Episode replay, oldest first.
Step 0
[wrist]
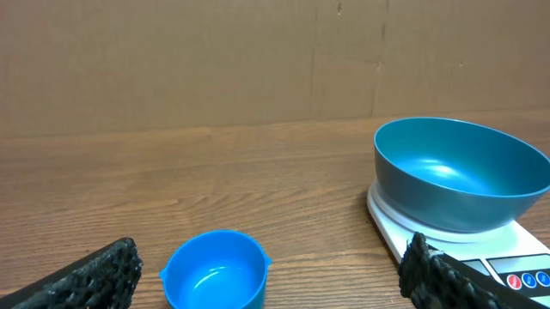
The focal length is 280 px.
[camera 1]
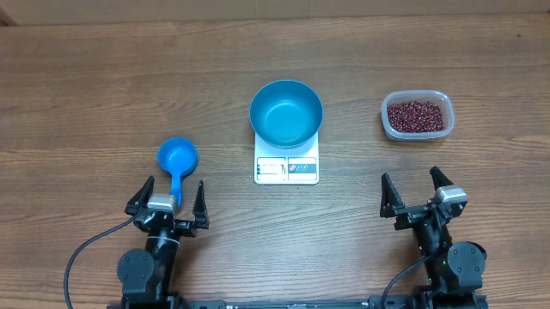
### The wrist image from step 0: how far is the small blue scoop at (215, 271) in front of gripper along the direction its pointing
12.6 cm

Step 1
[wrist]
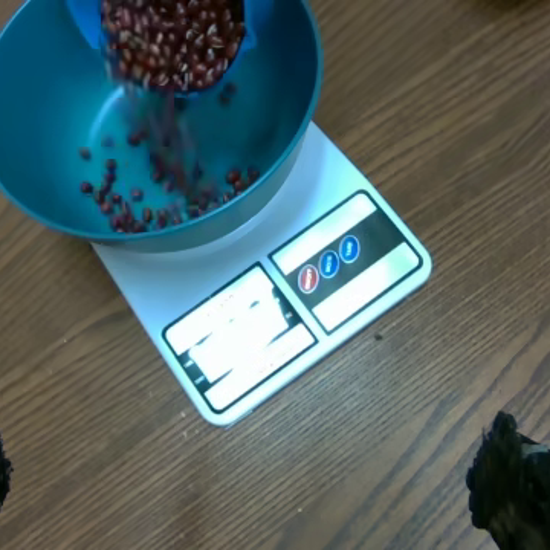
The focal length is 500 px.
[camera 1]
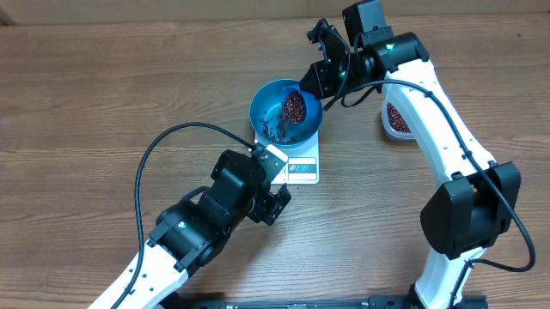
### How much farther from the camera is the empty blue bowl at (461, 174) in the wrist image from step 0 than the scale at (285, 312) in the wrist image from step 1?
8.5 cm

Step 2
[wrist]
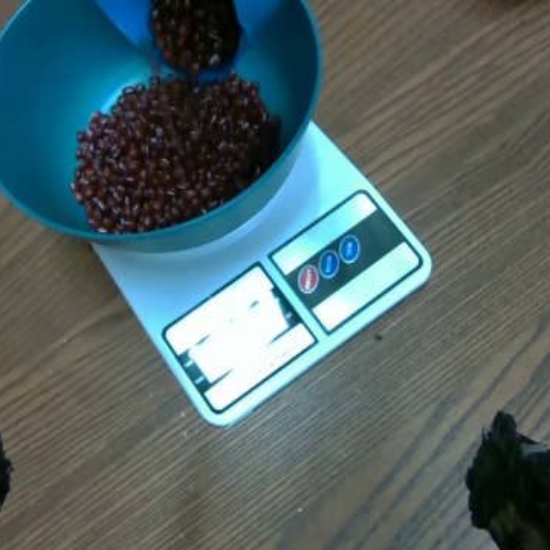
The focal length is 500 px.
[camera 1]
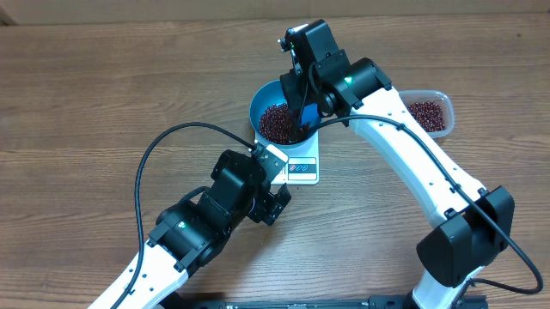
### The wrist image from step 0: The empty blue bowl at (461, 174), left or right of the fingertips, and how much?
23.9 cm to the right

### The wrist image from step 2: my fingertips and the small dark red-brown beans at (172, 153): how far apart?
20.4 cm

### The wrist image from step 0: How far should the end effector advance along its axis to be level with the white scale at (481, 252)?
13.7 cm

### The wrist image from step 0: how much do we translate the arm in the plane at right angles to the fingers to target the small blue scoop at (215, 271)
5.9 cm to the left and 15.2 cm down

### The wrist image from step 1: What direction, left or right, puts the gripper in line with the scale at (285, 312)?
right

